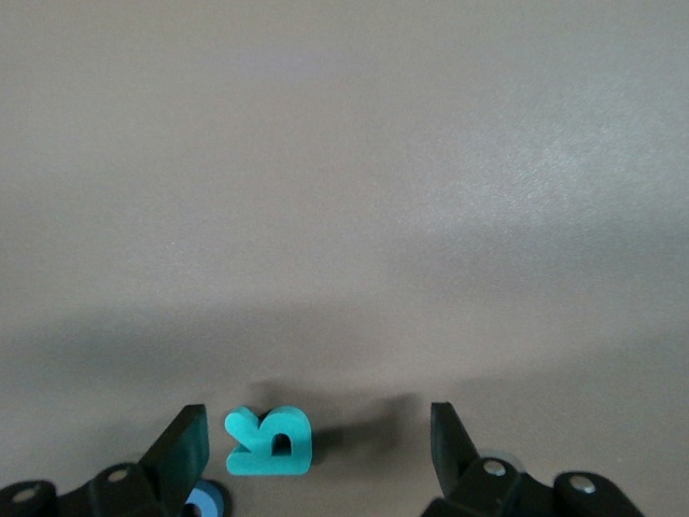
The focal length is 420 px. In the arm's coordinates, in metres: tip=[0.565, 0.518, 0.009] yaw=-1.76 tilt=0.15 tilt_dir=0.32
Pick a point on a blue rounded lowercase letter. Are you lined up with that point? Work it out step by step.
Blue rounded lowercase letter: pixel (208, 501)
Going straight down, the gripper lands at: (322, 403)
Error right in the picture: about -0.046 m
Error up in the picture: about -0.037 m
Picture right, in the arm's axes = (cos(yaw), sin(yaw)) = (cos(-1.76), sin(-1.76)) = (-0.188, -0.982)
Picture up, in the arm's axes = (-sin(yaw), cos(yaw)) = (0.982, -0.188)
Move = error right * picture right + error up * picture up = -0.046 * (-0.188, -0.982) + (-0.037) * (0.982, -0.188) = (-0.028, 0.052) m
New position = tip + move = (0.565, 0.518) + (-0.028, 0.052) = (0.537, 0.570) m
Length of the move = sqrt((-0.028)^2 + 0.052^2) = 0.059 m
Lined up (within 0.02 m)? 0.059 >= 0.02, so no
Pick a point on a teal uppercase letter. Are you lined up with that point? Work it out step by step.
Teal uppercase letter: pixel (269, 441)
Going straight down, the gripper lands at: (322, 403)
Error right in the picture: about -0.020 m
Error up in the picture: about -0.012 m
Picture right, in the arm's axes = (cos(yaw), sin(yaw)) = (cos(-1.76), sin(-1.76)) = (-0.188, -0.982)
Picture up, in the arm's axes = (-sin(yaw), cos(yaw)) = (0.982, -0.188)
Move = error right * picture right + error up * picture up = -0.020 * (-0.188, -0.982) + (-0.012) * (0.982, -0.188) = (-0.008, 0.022) m
New position = tip + move = (0.565, 0.518) + (-0.008, 0.022) = (0.557, 0.540) m
Length of the move = sqrt((-0.008)^2 + 0.022^2) = 0.023 m
Lined up (within 0.02 m)? 0.023 >= 0.02, so no
